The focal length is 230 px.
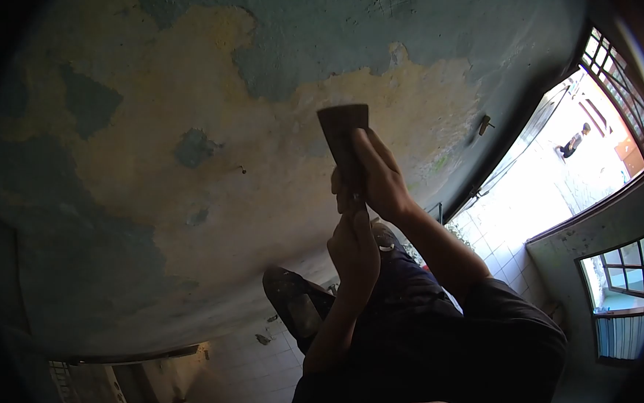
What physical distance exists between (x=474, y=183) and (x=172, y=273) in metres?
1.673

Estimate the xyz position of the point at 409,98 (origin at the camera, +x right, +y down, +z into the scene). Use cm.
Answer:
(14.9, -17.6, 33.7)

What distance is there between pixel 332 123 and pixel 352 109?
33 millimetres

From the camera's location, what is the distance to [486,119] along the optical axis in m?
0.549

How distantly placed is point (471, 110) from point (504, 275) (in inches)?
81.79

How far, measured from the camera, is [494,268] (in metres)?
1.691

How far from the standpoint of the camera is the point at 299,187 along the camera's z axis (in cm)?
42.1

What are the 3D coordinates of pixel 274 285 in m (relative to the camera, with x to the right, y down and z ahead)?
(-0.148, 0.259, 0.657)

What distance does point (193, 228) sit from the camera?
1.146 ft

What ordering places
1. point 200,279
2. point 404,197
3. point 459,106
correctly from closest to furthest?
point 404,197 < point 459,106 < point 200,279

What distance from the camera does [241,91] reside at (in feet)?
0.671

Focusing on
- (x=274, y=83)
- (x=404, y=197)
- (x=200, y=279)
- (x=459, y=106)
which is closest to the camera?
(x=274, y=83)

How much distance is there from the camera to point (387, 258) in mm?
623

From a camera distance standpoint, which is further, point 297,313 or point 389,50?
point 297,313

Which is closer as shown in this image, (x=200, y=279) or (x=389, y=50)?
(x=389, y=50)

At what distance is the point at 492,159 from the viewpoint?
1073 millimetres

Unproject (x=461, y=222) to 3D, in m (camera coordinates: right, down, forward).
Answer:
(1.428, 0.204, 1.997)

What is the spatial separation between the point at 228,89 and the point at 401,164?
0.451m

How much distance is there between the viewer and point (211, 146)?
0.241 m

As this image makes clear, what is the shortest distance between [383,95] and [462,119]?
1.116ft

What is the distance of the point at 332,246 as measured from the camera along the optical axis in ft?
1.088

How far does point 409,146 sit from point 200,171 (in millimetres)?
434
